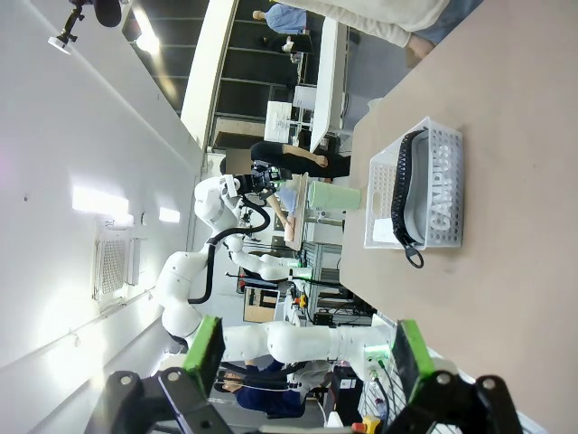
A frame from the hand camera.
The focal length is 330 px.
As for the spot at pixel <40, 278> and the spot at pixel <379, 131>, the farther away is the spot at pixel <40, 278>.
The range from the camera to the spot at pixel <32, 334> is 2.25 metres.
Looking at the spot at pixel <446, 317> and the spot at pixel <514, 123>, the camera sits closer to the spot at pixel <514, 123>.
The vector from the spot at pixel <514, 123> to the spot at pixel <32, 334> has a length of 3.40 metres.
